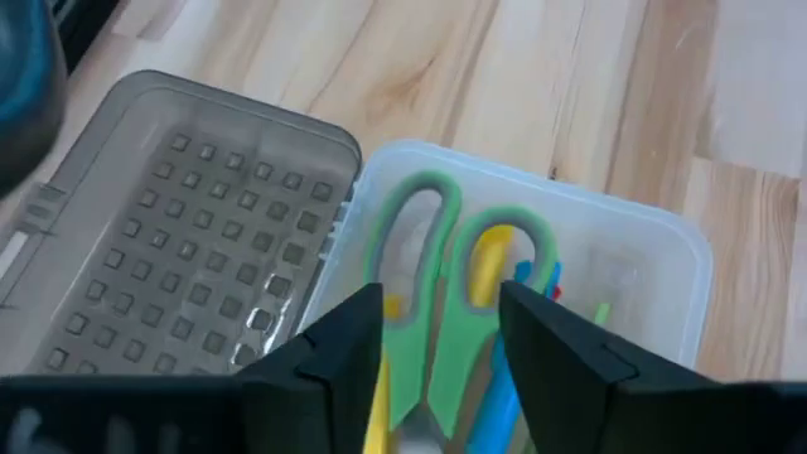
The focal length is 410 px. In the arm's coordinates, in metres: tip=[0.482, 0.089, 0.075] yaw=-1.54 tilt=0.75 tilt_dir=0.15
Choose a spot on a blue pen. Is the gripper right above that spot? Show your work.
Blue pen: at (499, 409)
Spot straight below the gripper: (448, 331)
Error right in the image ≈ 0.017 m
Error up in the image ≈ -0.028 m
Image right, in the arm's axes = (cos(yaw), sin(yaw)) = (cos(-1.54), sin(-1.54)) = (0.031, -1.000)
Image up, in the arm's axes = (-sin(yaw), cos(yaw)) = (1.000, 0.031)
Move = error right × image right + error up × image up = 0.017 × (0.031, -1.000) + (-0.028) × (1.000, 0.031) = (-0.027, -0.018) m
Target = tip + move = (0.482, 0.089) + (-0.027, -0.018) = (0.455, 0.071) m
Length of the move = √((-0.027)² + (-0.018)²) = 0.032 m
Lined up (within 0.02 m)? 0.032 ≥ 0.02, so no
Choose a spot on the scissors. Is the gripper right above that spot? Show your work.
Scissors: at (469, 325)
Spot straight below the gripper: (448, 331)
Error right in the image ≈ 0.008 m
Error up in the image ≈ 0.002 m
Image right, in the arm's axes = (cos(yaw), sin(yaw)) = (cos(-1.54), sin(-1.54)) = (0.031, -1.000)
Image up, in the arm's axes = (-sin(yaw), cos(yaw)) = (1.000, 0.031)
Move = error right × image right + error up × image up = 0.008 × (0.031, -1.000) + 0.002 × (1.000, 0.031) = (0.002, -0.008) m
Target = tip + move = (0.482, 0.089) + (0.002, -0.008) = (0.484, 0.081) m
Length of the move = √(0.002² + (-0.008)²) = 0.008 m
Lined up (within 0.02 m)? 0.008 < 0.02, so yes
